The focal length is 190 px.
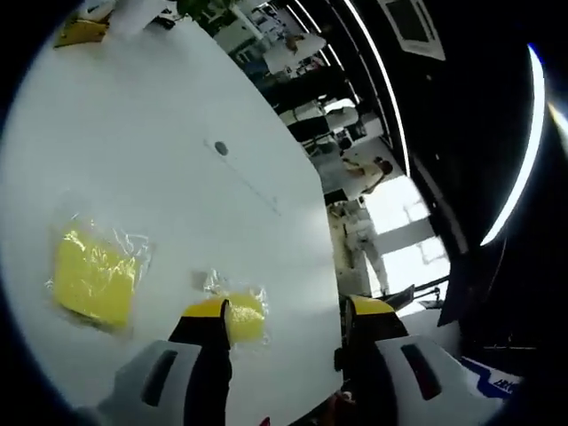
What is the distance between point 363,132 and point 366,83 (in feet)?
9.701

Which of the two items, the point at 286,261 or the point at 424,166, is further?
the point at 424,166

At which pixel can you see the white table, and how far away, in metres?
(177, 116), 0.290 metres

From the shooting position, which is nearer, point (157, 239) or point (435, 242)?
point (157, 239)

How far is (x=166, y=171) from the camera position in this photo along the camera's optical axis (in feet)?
0.803

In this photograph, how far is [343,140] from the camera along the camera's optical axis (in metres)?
2.970

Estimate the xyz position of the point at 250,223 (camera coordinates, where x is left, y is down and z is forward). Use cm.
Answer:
(8.0, 2.1, 40.1)

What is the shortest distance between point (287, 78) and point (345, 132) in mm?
1604

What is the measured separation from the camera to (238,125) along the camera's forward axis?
19.39 inches

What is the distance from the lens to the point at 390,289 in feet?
12.424

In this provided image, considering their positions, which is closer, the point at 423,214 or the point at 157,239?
the point at 157,239

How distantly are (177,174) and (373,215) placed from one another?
538.3cm

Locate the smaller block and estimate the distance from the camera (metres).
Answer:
[246, 316], 0.240 metres

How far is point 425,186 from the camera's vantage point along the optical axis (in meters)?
4.272

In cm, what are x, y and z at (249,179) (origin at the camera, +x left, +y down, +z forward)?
(9.4, -8.3, 45.5)

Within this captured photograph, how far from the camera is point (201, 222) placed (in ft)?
0.924

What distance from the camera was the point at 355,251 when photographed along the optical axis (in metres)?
4.546

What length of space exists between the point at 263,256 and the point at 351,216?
14.911ft

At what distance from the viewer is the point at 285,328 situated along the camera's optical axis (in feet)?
1.193

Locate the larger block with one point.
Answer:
(93,277)
